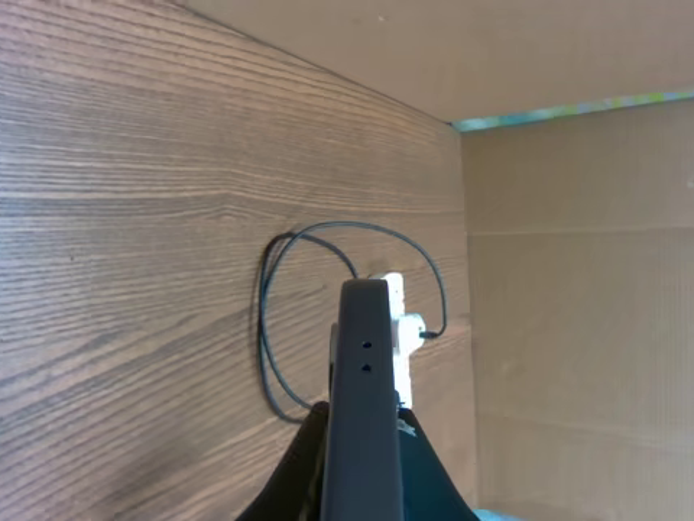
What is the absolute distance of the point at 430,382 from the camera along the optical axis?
0.79 meters

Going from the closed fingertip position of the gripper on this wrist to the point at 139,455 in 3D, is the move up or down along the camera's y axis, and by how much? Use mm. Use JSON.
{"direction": "down", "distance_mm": 111}

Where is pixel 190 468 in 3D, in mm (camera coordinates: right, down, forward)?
(-128, 170, 390)

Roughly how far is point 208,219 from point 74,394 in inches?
6.61

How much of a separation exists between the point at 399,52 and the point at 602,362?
0.66 meters

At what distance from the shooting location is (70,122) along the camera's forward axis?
319 mm

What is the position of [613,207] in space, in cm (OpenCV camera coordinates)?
(46.9, -9.3, 79.9)

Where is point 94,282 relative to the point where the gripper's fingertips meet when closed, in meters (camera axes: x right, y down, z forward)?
(-0.177, -0.018, 0.235)

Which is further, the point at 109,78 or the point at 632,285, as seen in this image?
the point at 632,285

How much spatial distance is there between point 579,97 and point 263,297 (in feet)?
1.92

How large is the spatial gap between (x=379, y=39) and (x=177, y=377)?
37.9 cm

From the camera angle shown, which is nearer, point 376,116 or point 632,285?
point 376,116

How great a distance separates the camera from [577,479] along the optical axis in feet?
2.85

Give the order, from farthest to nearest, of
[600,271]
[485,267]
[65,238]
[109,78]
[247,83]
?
1. [485,267]
2. [600,271]
3. [247,83]
4. [109,78]
5. [65,238]

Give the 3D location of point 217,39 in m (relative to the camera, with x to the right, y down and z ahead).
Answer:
(-0.115, -0.197, 0.424)

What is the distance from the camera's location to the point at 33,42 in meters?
0.30

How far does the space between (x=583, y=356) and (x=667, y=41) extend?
55.0cm

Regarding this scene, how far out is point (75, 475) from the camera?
317 mm

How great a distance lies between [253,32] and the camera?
17.82 inches

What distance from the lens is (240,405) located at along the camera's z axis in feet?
1.43

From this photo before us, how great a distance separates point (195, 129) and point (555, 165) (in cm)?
68.3

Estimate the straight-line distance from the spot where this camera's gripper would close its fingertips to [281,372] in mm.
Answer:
402

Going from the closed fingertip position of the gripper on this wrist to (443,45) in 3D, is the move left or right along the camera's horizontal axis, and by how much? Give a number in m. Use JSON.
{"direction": "right", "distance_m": 0.101}

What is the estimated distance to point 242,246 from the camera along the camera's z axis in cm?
44.3

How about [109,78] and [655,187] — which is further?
[655,187]

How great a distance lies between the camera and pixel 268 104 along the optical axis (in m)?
0.47

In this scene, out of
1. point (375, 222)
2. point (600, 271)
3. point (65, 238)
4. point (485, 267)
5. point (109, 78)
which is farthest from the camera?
point (485, 267)
